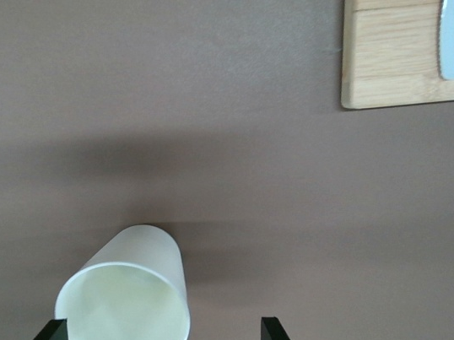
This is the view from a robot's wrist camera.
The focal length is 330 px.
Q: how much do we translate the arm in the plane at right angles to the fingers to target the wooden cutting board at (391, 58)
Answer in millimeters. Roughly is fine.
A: Slide 137 mm to the right and 144 mm up.
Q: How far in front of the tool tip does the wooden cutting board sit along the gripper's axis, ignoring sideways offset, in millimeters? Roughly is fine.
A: I'd say 50 mm.
